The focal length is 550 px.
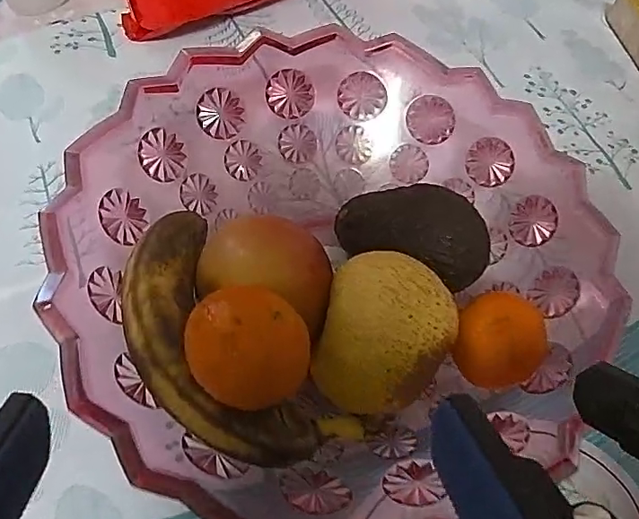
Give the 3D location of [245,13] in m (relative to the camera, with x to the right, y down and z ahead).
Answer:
(-0.055, -0.199, 0.413)

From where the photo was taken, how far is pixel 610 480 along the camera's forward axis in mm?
265

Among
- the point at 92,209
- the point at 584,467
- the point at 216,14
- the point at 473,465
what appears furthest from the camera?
the point at 216,14

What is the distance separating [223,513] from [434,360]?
10.4 cm

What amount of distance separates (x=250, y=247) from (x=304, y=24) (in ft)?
0.866

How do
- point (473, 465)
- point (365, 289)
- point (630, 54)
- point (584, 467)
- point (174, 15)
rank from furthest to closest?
point (630, 54) → point (174, 15) → point (584, 467) → point (365, 289) → point (473, 465)

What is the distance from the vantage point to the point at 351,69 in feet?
1.027

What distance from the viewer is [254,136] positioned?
12.17 inches

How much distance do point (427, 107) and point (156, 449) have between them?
0.239 metres

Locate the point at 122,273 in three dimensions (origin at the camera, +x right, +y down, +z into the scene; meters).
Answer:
(-0.091, 0.007, 0.244)

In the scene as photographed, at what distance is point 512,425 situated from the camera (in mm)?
227

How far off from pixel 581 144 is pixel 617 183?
1.62 inches

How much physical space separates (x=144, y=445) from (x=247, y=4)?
34.2 centimetres

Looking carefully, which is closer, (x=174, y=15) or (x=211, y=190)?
(x=211, y=190)

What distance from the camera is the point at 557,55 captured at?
1.457 ft

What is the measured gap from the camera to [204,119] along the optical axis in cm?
29.2

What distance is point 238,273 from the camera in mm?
220

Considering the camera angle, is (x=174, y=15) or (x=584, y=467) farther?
(x=174, y=15)

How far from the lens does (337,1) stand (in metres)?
0.436

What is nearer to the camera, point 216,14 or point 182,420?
point 182,420

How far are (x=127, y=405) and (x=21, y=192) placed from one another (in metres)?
0.183

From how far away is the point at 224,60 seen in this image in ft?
0.955

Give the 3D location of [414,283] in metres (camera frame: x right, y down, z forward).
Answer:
(0.038, 0.010, 0.221)
